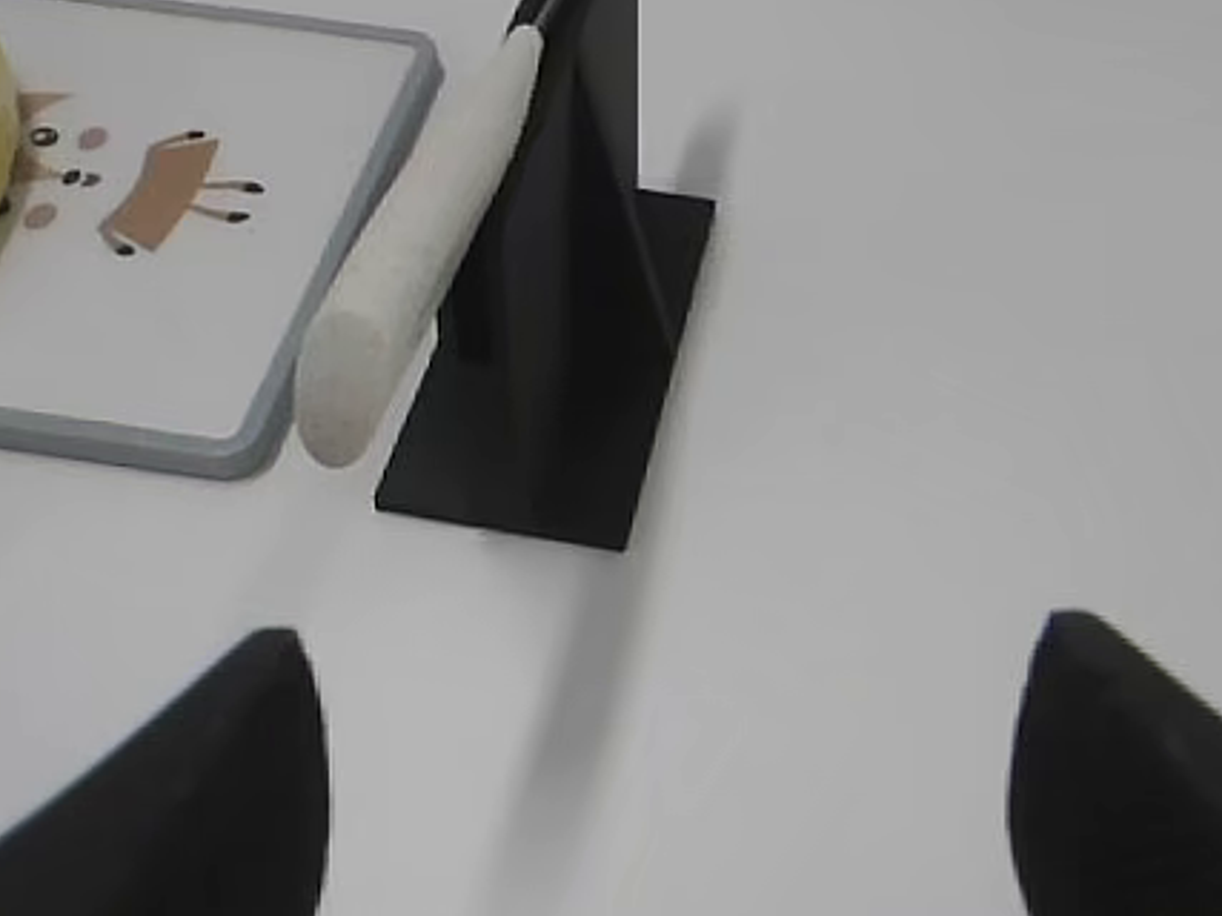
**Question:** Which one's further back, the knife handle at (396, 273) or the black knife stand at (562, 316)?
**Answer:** The black knife stand, by depth.

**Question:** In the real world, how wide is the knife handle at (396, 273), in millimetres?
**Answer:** Around 21 mm across.

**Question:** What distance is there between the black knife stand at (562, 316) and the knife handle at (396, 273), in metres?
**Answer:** 0.13 m or so.

